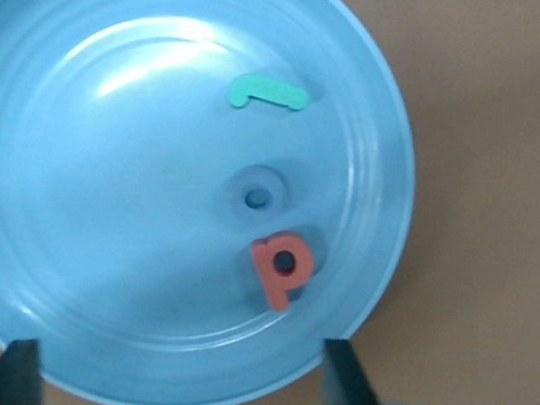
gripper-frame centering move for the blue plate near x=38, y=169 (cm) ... left 6.7 / up 4.4
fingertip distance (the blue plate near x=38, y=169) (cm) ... 11.6
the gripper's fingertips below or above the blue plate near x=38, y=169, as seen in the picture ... below
